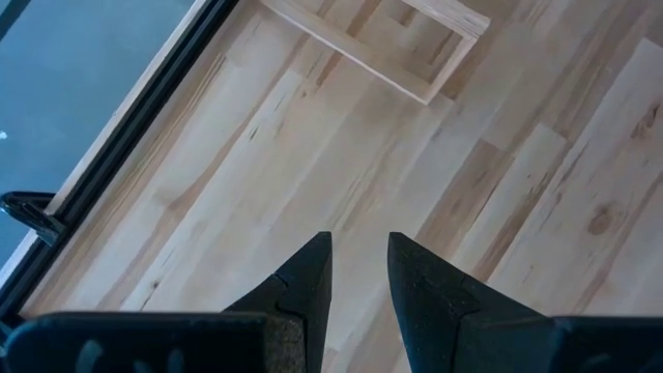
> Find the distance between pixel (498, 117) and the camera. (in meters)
The depth is 0.368 m.
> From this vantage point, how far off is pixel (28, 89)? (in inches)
Depth: 52.4 in.
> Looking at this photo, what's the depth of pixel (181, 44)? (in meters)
It's 0.374 m away.
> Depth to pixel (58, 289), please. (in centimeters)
37.2 cm from the camera.
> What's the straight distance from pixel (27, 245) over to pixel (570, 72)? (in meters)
Best guess: 0.625 m.
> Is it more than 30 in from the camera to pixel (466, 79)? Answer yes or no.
no
